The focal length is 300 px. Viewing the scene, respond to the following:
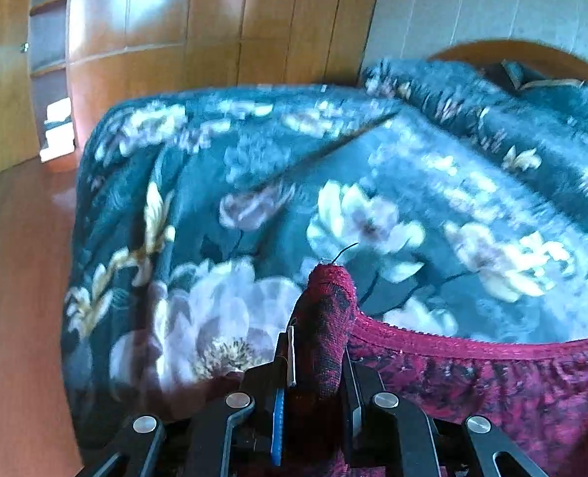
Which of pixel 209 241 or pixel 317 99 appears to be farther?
pixel 317 99

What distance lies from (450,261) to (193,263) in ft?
1.107

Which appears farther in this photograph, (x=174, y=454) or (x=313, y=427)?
(x=313, y=427)

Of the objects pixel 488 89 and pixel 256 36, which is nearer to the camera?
pixel 488 89

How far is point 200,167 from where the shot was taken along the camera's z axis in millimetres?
437

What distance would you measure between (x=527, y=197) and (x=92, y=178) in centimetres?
107.6

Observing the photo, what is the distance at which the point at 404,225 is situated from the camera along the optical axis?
0.439 m

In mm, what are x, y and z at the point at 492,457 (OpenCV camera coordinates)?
(44, 48, 43)

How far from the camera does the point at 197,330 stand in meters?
0.253

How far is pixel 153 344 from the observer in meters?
0.228

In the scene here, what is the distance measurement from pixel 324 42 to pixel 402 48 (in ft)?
1.934

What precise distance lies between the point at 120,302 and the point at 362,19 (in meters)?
2.616

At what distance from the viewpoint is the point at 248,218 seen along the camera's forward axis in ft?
1.252

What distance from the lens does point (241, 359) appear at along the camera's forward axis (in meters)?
0.238

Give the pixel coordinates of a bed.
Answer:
[361, 196]

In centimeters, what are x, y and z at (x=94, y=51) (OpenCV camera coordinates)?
(-115.1, -110.6, 121.3)

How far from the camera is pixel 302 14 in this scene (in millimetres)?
1739

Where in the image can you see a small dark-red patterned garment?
(497,396)

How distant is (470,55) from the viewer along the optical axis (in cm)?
142.9
